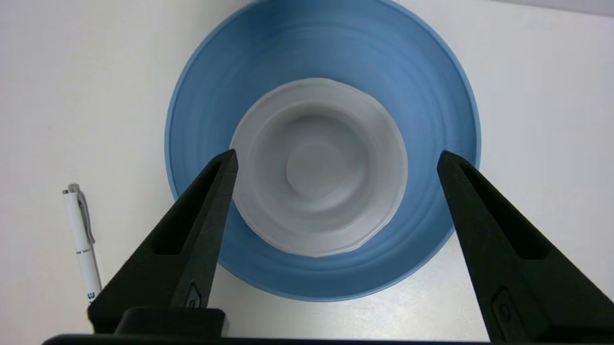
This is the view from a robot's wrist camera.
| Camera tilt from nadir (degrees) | 3 |
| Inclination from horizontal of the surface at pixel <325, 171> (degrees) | 4 |
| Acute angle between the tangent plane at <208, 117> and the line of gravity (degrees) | 60 |
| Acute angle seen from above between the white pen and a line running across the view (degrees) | 78 |
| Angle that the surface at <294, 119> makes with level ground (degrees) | 34 |
